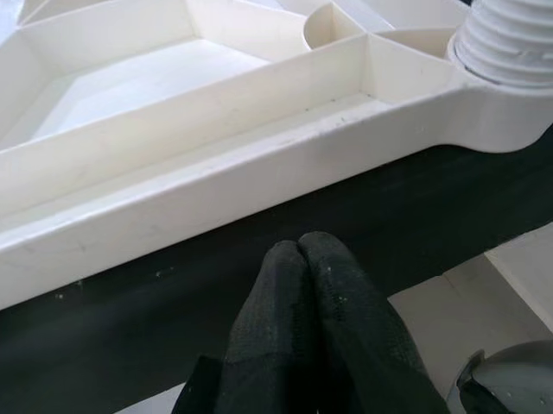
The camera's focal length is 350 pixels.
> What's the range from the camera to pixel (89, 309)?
Approximately 6 in
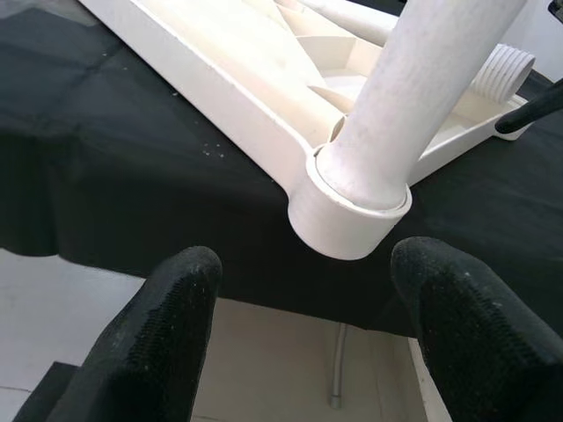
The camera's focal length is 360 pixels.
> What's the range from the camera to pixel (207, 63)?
Approximately 8 in
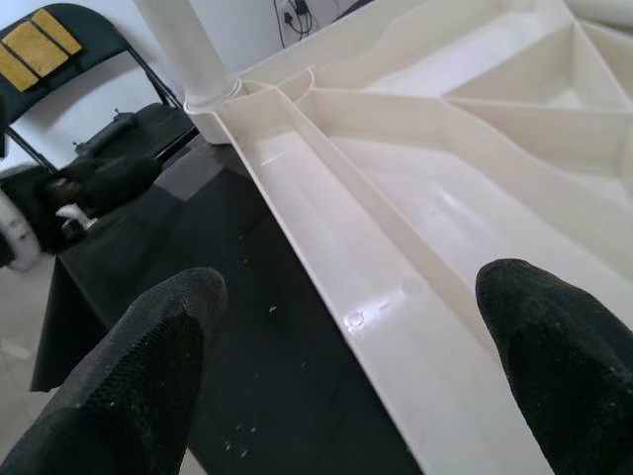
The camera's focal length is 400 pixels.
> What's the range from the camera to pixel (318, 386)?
Approximately 7 in
